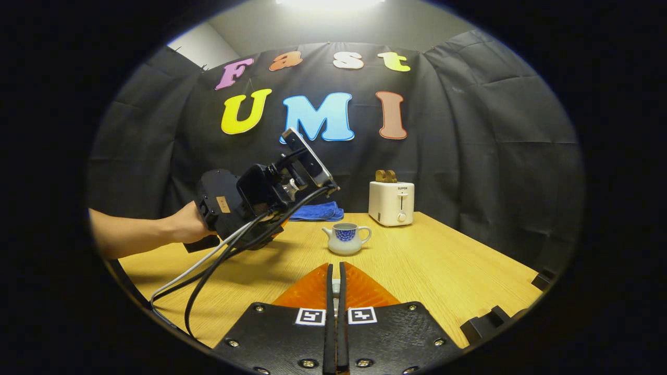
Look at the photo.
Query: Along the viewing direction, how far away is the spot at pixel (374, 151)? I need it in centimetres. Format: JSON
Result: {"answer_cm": 73.2}
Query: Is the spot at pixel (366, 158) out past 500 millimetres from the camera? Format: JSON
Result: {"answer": true}
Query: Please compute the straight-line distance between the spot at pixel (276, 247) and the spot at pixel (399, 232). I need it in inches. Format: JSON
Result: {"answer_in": 14.2}
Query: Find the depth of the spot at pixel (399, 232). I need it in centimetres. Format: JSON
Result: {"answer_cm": 47.6}
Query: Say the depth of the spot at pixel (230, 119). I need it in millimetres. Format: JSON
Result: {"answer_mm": 704}
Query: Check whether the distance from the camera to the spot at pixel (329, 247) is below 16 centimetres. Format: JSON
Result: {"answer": false}
